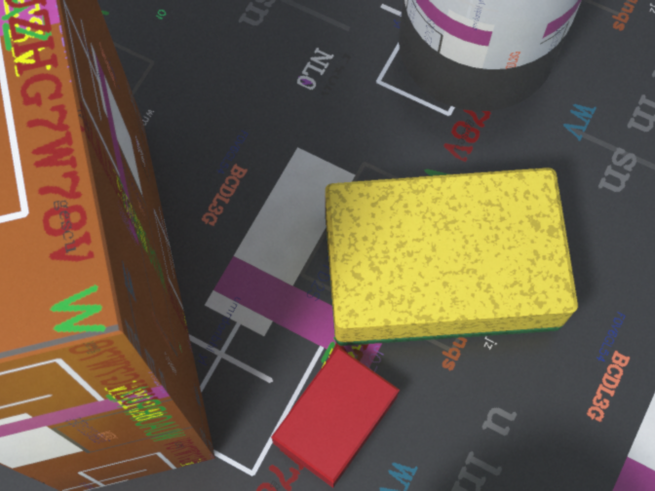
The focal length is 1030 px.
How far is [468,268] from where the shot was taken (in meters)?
0.42

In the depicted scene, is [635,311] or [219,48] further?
[219,48]

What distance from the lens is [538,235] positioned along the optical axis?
16.89 inches

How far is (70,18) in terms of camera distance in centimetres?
28.0

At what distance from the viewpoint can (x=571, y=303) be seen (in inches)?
16.51

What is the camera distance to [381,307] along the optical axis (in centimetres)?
41.9

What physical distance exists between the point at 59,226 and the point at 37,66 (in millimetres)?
44

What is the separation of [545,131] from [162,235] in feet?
0.60

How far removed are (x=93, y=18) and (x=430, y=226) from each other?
0.16 m

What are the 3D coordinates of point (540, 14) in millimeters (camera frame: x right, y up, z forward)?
(84, 91, 409)

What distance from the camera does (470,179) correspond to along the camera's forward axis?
0.44 m

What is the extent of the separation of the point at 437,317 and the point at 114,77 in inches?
6.23

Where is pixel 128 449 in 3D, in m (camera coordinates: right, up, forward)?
(-0.071, -0.073, 0.365)

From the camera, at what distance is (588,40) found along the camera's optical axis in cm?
49.7

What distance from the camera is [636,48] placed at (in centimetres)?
49.5

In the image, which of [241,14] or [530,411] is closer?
[530,411]

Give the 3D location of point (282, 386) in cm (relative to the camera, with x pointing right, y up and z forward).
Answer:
(-1.9, -6.0, 44.0)

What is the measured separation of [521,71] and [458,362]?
130mm

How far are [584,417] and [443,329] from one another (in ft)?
0.23

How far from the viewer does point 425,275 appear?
0.42 meters
